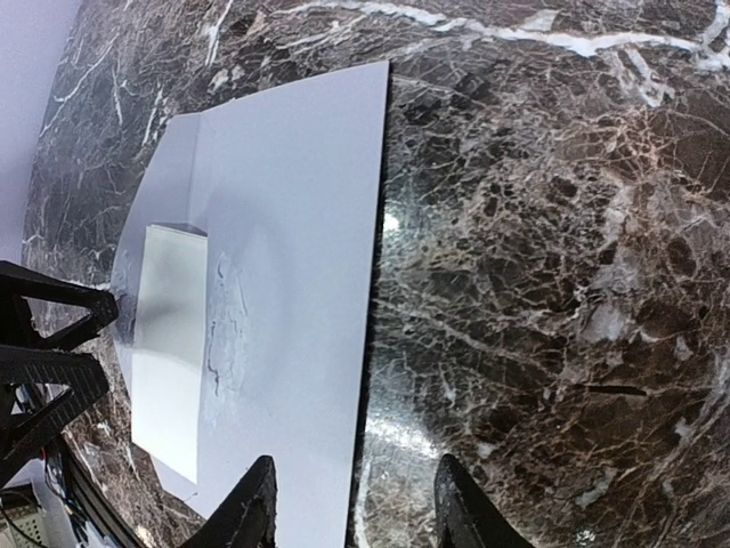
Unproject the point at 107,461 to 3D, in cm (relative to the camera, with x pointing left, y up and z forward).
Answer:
(20.3, -15.3, 25.2)

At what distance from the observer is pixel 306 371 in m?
0.142

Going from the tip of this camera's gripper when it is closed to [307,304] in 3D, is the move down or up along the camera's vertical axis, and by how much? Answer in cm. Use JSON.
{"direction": "up", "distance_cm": 4.1}

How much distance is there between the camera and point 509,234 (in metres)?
0.106

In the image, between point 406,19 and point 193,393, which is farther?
point 193,393

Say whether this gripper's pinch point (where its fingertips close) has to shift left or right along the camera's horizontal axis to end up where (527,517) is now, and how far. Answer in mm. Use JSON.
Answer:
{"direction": "right", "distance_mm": 54}

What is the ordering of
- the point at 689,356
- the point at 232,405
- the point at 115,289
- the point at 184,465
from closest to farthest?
the point at 689,356 < the point at 232,405 < the point at 184,465 < the point at 115,289

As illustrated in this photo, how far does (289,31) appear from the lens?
0.509 feet

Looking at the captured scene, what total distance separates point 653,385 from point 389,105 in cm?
12.1

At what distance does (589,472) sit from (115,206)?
0.299 m

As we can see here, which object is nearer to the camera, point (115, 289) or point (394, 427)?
point (394, 427)

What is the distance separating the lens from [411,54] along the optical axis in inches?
4.85

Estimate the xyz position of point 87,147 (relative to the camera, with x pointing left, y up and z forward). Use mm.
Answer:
(242, 115, 285)

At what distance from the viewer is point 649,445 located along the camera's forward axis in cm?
8.1

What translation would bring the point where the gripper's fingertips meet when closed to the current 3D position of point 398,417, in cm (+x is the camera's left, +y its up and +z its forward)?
(-1.4, 0.5, 2.9)

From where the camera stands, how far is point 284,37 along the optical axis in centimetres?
15.6

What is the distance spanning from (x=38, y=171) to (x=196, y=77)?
411mm

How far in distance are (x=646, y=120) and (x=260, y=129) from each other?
0.147 m

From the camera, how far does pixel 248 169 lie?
0.163 metres

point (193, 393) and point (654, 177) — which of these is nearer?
point (654, 177)

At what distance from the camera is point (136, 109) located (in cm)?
23.2

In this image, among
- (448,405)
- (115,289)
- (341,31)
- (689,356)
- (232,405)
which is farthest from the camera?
(115,289)

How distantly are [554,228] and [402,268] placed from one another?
49 mm

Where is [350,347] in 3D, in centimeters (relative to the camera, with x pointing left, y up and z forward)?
(0.1, -2.5, 13.3)

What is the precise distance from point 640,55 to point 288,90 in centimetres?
13.4

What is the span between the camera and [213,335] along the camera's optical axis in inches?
6.71

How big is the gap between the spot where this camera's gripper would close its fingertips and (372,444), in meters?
0.035
